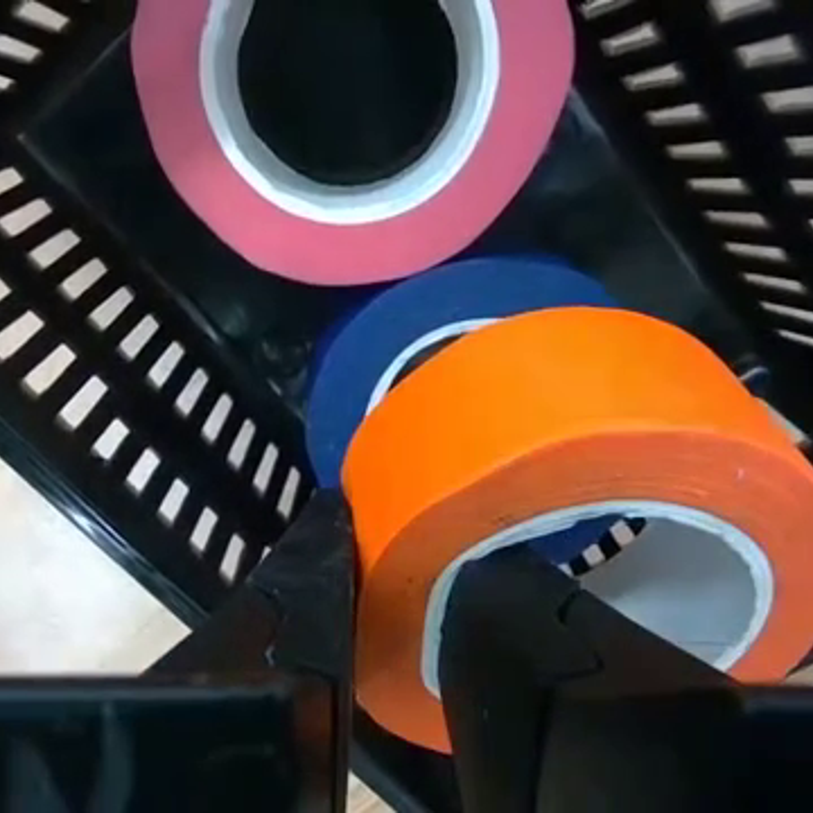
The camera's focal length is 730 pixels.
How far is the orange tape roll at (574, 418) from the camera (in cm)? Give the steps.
True span: about 4.9 cm
Edges: (360, 560), (808, 462)
Span in pixels = sqrt((808 - 360)^2 + (560 - 462)^2) = 459 px
Distance = focal length * true span / span in pixels = 730 * 4.9 / 459 = 7.8 cm
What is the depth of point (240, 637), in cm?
6.5
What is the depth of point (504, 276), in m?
0.121
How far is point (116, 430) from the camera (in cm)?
11.3
